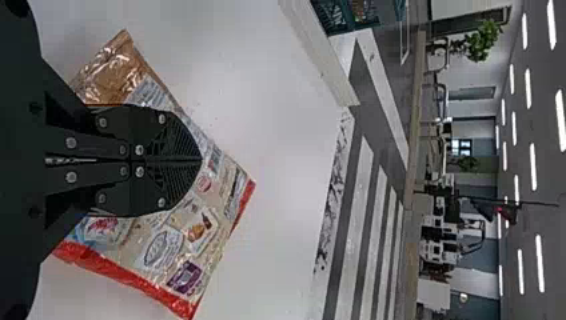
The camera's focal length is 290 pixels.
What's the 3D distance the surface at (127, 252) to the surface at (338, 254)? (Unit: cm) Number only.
282.0

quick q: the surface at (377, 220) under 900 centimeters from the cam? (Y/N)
Y

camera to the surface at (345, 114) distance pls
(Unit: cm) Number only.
290.0

